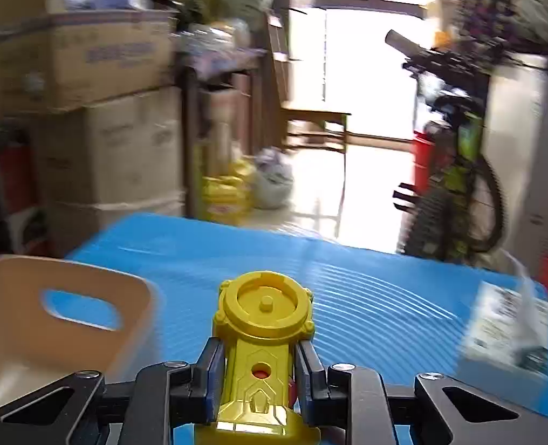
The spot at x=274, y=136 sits 202 cm from the camera.
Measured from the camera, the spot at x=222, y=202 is 152 cm away.
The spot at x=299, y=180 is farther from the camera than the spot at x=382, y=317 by 174 cm.
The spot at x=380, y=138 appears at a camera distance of 301 cm.
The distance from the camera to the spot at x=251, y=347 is 12 cm.
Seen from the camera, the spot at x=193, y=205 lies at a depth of 140 cm.
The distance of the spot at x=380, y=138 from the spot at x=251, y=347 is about 309 cm.
